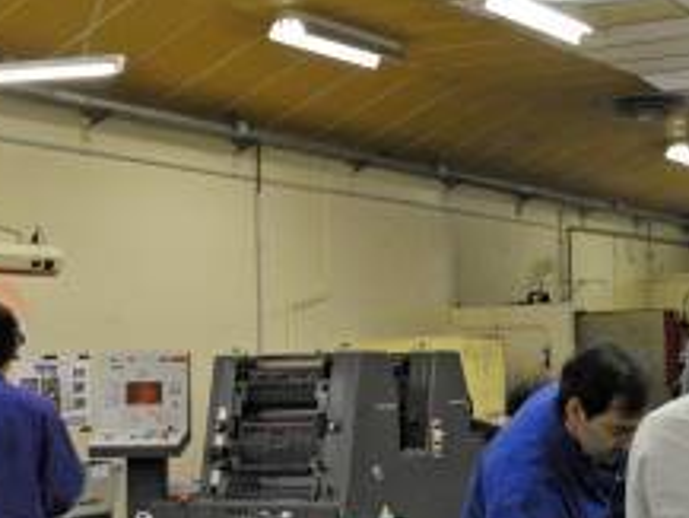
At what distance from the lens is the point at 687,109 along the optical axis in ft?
34.5

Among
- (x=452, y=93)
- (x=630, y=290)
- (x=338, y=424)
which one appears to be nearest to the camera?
(x=338, y=424)

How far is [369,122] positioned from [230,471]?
380 cm

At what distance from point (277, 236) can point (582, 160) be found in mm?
3613

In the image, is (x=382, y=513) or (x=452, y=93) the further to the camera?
(x=452, y=93)

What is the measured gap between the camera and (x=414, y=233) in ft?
37.8

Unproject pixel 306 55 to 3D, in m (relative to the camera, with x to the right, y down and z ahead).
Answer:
(-0.22, -1.28, 9.08)

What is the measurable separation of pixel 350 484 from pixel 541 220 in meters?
6.89

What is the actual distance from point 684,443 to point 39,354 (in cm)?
626

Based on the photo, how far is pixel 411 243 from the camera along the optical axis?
1148 centimetres

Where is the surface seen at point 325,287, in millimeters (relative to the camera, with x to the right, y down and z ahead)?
(-132, 220, 10557)

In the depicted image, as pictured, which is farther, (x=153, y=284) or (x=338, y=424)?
(x=153, y=284)

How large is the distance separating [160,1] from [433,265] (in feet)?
15.0

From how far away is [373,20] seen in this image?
8.27 m

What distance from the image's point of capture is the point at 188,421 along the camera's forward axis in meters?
8.84

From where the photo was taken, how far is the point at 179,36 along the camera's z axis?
8.32 m

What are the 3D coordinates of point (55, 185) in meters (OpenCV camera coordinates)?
(-1.66, -0.41, 8.58)

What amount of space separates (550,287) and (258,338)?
13.9 ft

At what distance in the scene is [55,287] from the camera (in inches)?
332

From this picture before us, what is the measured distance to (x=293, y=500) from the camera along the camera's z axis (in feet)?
22.8

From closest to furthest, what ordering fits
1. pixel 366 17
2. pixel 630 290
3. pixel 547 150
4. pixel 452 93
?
pixel 366 17
pixel 452 93
pixel 547 150
pixel 630 290

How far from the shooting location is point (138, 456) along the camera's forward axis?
27.8ft

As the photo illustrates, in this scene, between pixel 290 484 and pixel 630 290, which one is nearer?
pixel 290 484
